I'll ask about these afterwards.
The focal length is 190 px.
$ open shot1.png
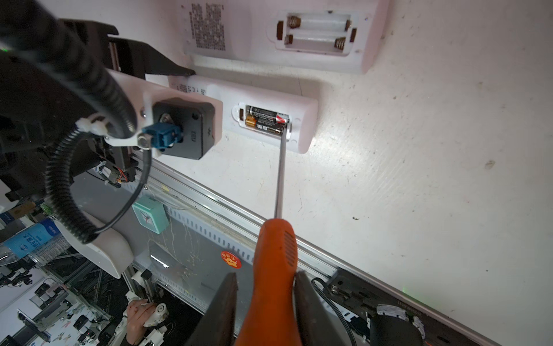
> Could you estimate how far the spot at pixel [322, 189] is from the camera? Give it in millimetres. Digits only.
234
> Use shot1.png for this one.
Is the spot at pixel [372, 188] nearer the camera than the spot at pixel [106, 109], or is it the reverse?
spot at pixel [106, 109]
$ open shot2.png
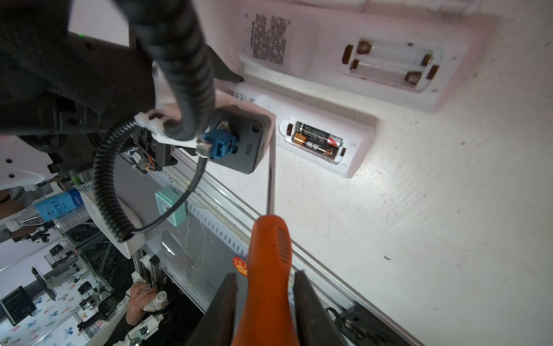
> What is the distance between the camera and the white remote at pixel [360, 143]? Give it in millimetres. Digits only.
176
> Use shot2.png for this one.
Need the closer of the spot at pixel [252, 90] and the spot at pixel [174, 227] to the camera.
spot at pixel [252, 90]
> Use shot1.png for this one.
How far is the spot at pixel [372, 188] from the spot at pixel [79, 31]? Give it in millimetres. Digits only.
279
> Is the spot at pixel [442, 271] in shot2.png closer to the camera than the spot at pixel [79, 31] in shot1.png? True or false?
False.
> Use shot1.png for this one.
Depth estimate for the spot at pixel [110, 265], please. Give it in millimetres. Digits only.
583
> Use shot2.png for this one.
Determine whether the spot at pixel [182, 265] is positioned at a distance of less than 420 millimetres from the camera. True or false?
False.
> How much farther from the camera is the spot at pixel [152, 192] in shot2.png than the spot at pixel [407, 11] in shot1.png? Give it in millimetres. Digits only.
351
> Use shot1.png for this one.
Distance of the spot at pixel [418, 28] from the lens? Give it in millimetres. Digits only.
137
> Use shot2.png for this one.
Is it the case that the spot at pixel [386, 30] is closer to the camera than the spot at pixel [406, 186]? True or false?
True.
